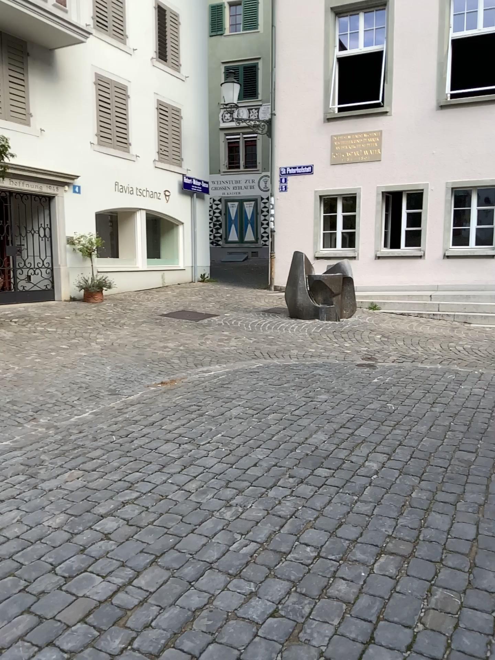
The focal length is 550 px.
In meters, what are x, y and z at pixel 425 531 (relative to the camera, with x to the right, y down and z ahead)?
(0.87, 1.00, 2.70)

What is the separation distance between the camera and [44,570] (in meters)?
2.38

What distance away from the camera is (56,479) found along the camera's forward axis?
3.29m

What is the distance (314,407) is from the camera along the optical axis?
187 inches

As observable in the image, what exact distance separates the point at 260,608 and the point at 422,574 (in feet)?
2.43

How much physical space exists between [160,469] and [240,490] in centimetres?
59

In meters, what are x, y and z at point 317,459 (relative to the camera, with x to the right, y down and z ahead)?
(0.45, 0.86, 3.61)

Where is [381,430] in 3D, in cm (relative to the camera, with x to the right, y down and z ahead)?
(101, 78, 417)

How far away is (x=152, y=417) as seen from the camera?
447cm

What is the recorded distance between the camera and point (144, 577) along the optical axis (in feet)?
7.59

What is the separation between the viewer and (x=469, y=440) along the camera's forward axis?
393 cm

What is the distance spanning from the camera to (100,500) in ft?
9.94

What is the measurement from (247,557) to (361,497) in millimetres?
864

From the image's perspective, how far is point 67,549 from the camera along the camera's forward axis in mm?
2541

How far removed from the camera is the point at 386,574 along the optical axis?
235cm

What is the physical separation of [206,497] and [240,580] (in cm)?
79
